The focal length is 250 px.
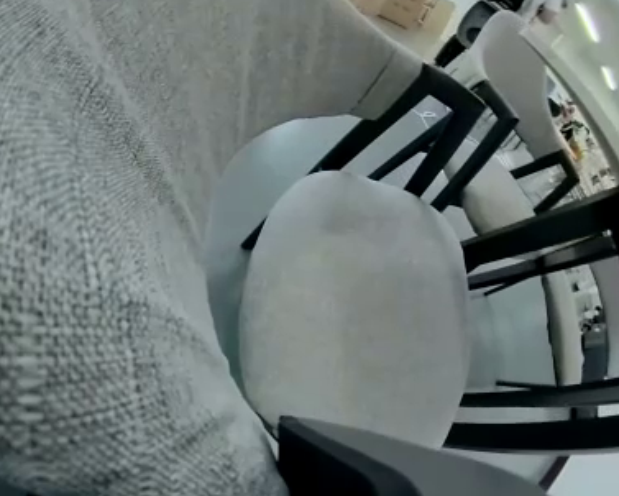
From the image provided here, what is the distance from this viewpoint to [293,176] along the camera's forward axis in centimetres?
98.4

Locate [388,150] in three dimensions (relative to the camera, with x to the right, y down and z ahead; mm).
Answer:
(406, -490, 1291)

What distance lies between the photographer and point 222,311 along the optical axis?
27.49 inches

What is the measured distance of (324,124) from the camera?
46.59 inches

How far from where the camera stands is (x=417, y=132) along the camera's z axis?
1506mm

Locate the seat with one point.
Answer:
[358,312]

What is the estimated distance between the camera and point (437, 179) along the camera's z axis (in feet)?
4.490

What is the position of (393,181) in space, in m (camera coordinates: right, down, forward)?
(0.390, -0.308, 1.198)

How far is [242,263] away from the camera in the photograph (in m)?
0.773

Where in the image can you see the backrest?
(28, 211)

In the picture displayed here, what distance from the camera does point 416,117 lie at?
5.210ft

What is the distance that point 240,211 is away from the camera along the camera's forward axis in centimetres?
84.0
